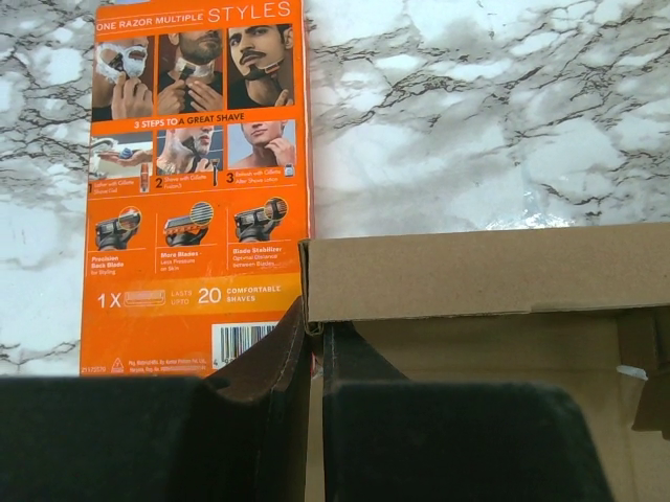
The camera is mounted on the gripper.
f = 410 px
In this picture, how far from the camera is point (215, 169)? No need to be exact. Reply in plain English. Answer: Its depth is about 176 mm.
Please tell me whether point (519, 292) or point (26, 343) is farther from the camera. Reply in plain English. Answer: point (26, 343)
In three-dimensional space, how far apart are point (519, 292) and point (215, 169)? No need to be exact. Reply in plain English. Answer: The distance is about 131 mm.
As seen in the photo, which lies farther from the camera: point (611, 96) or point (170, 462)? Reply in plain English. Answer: Point (611, 96) is the more distant one.
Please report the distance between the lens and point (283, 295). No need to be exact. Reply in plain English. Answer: That's 167 mm.
